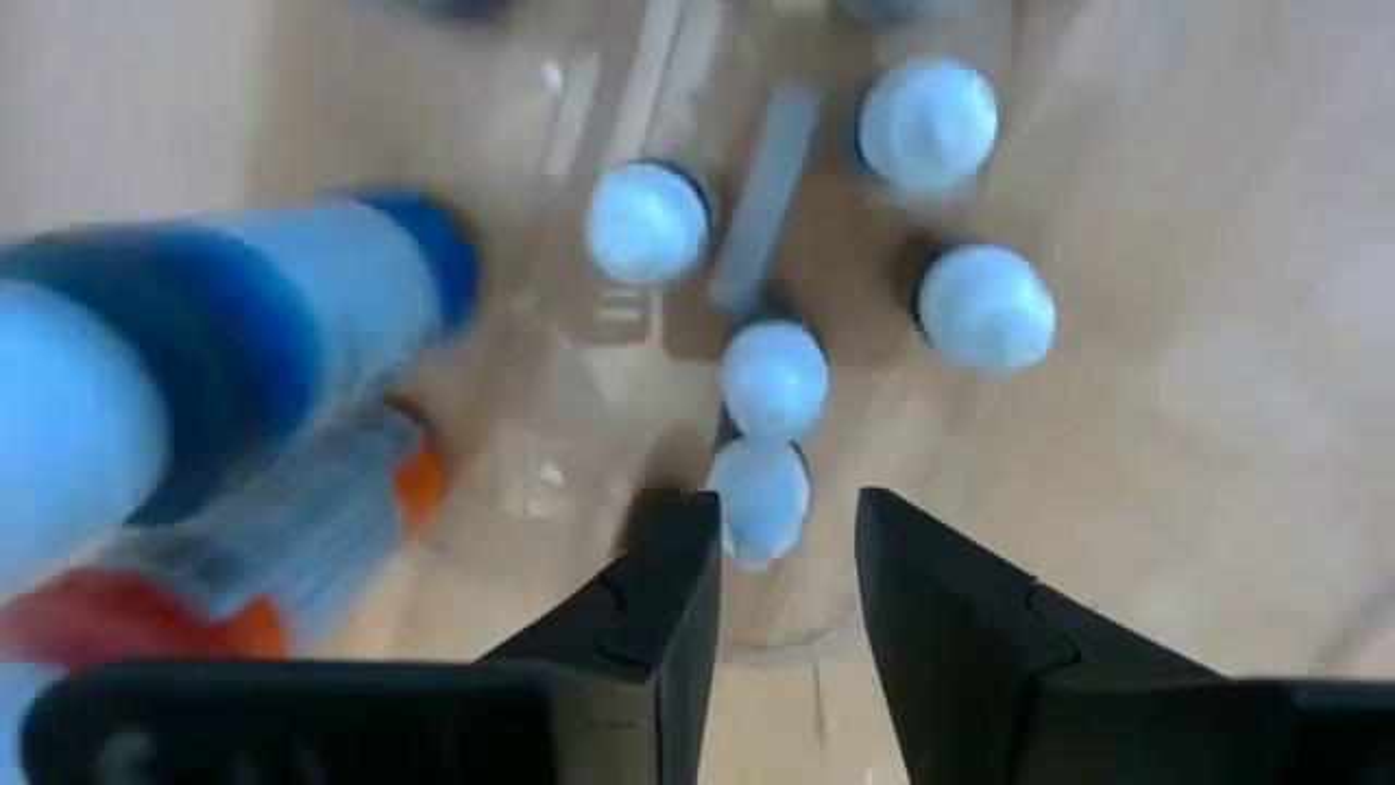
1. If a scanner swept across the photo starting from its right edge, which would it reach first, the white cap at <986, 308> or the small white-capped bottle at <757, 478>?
The white cap
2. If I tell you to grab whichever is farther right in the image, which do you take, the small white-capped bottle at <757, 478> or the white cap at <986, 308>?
The white cap
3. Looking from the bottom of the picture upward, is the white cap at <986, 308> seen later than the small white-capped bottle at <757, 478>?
Yes
